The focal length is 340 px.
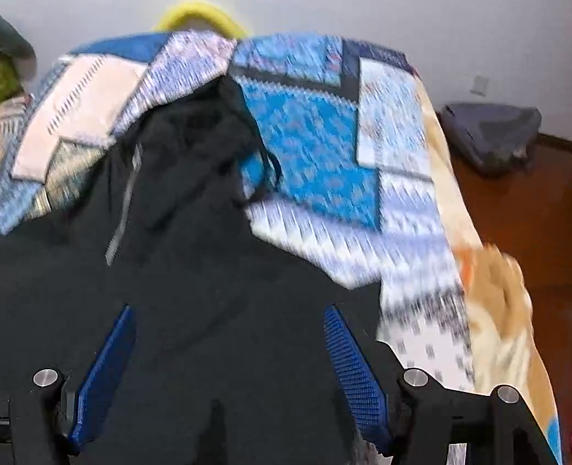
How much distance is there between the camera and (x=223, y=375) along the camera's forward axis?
0.757 feet

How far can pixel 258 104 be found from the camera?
20.14 inches

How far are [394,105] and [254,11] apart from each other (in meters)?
0.90

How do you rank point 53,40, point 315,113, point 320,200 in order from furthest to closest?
point 53,40 → point 315,113 → point 320,200

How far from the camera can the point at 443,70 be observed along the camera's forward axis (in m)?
1.25

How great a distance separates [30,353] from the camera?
0.712 feet

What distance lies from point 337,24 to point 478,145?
28.02 inches

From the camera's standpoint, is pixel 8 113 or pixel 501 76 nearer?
pixel 8 113

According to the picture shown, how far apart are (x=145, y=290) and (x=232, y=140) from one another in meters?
0.19

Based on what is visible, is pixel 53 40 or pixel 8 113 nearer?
pixel 8 113

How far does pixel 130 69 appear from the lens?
537mm

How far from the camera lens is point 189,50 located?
1.884 ft

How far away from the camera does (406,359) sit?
236 millimetres

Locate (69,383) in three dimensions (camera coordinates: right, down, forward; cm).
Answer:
(-5.1, 3.8, 6.5)

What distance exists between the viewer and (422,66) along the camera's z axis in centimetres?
125.7

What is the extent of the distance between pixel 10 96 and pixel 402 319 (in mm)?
1828

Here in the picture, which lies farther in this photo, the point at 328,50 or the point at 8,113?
the point at 8,113

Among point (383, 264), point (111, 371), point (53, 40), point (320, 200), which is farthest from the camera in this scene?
point (53, 40)

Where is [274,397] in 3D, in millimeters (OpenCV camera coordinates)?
(-5, 116, 222)

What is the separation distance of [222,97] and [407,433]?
45.9 cm

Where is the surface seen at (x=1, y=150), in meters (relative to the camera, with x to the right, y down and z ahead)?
(-0.735, -0.219, 0.644)

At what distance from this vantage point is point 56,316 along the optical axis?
0.24 metres

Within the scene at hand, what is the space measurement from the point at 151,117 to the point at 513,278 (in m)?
0.46
